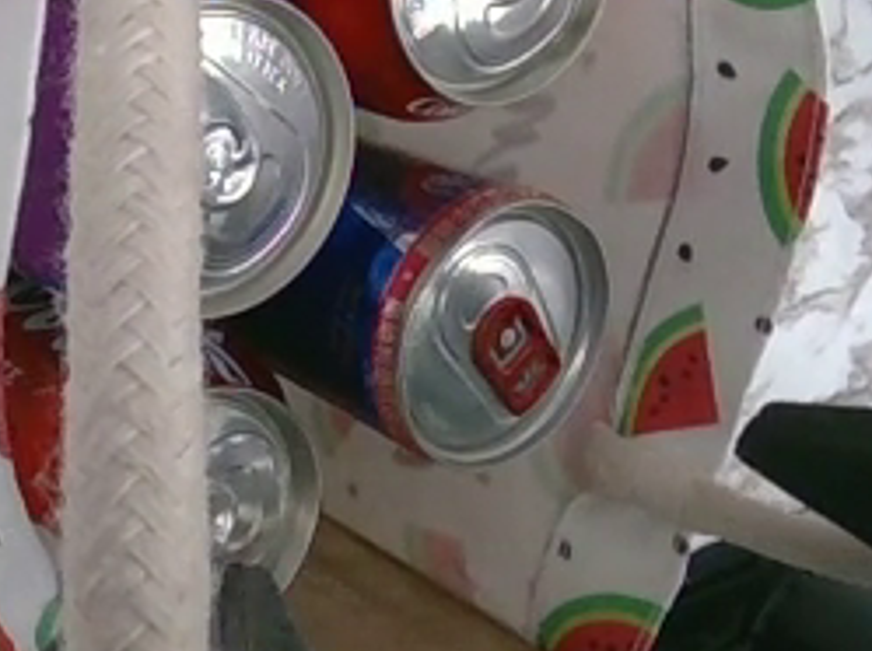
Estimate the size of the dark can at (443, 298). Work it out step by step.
Physical size ~ 4.7 cm
Opposite edges: (370, 422), (509, 187)
Apparent size = sqrt((509 - 370)**2 + (422 - 187)**2) = 273 px
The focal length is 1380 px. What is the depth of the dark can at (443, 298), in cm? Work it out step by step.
Depth = focal length * physical size / apparent size = 1380 * 4.7 / 273 = 23.8 cm
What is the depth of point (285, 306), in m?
0.248
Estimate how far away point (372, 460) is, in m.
0.333
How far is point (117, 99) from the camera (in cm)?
9.5
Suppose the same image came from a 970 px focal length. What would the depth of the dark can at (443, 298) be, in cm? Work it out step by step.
Depth = focal length * physical size / apparent size = 970 * 4.7 / 273 = 16.7 cm
